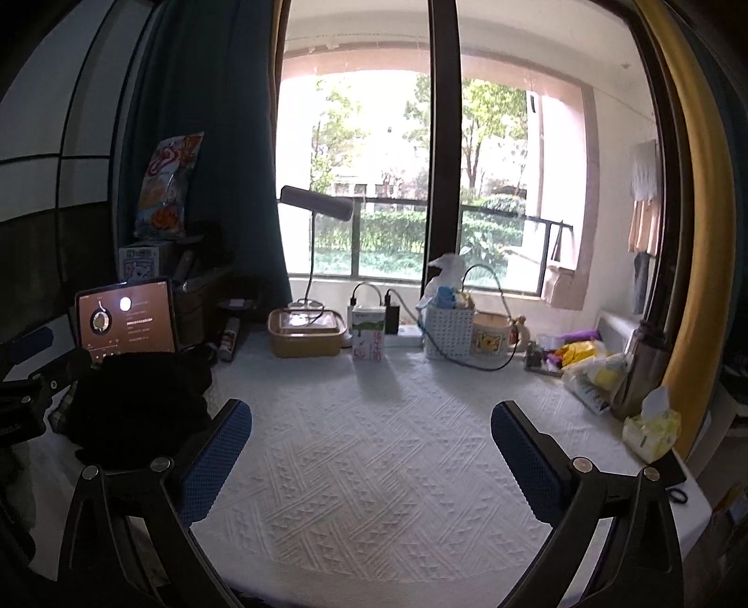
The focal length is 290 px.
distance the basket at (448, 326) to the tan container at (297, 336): 12 inches
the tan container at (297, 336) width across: 6 inches
